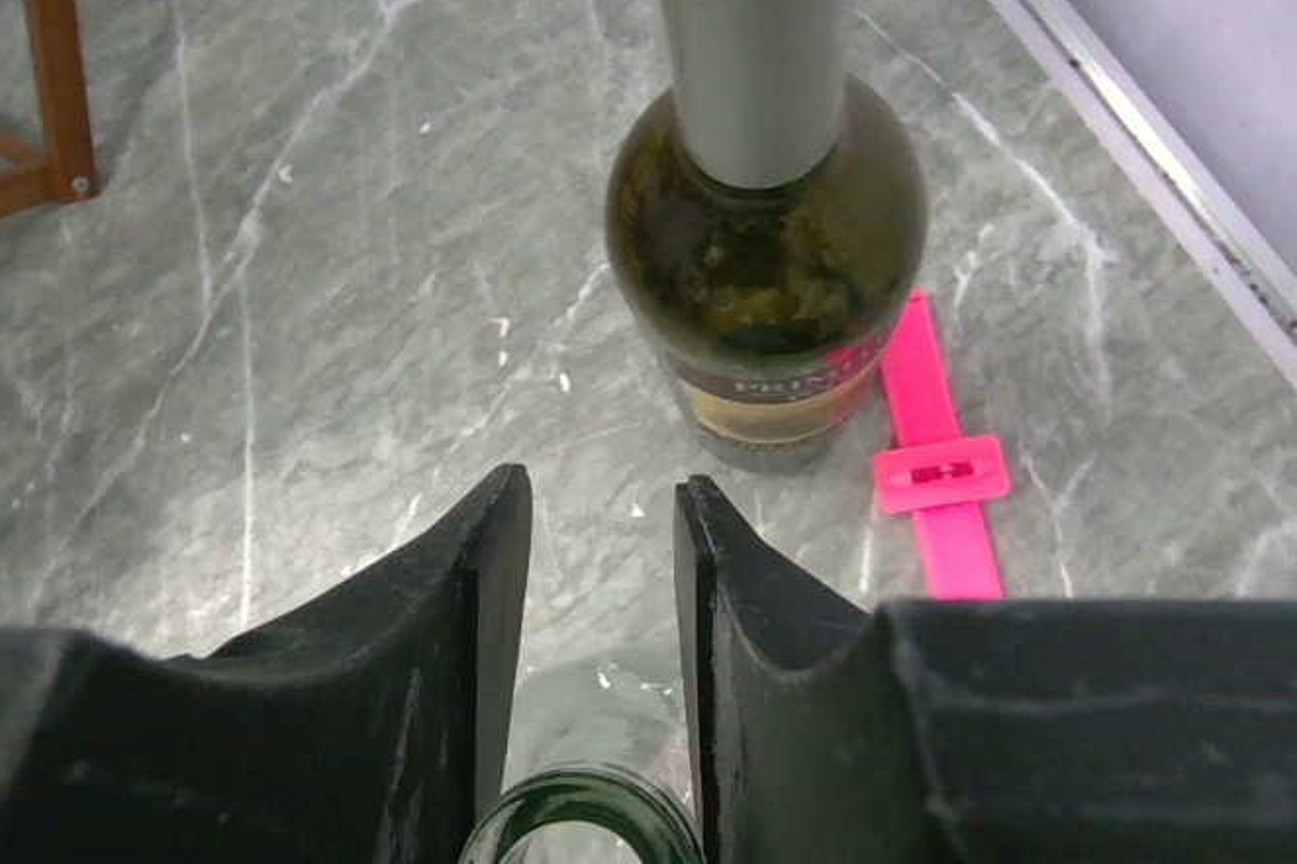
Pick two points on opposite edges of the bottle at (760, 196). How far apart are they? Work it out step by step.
Actual span ≈ 6.9 cm
Endpoints: (608, 196), (923, 196)
Span in pixels = 923 − 608 = 315 px
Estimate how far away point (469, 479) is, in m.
0.381
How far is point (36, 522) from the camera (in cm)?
41.0
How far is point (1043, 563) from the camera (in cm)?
33.7
